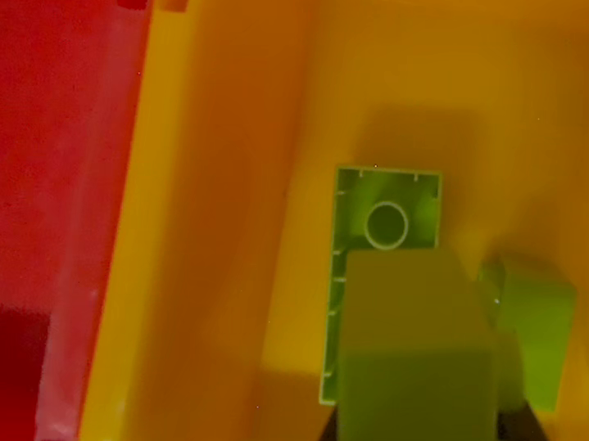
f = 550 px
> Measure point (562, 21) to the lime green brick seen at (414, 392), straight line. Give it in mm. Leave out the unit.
126
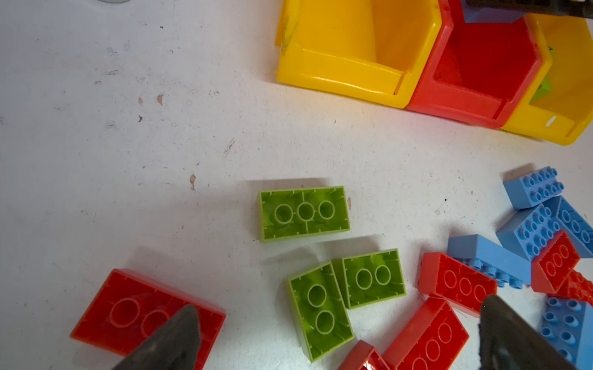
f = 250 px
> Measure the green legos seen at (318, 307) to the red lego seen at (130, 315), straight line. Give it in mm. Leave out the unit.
106
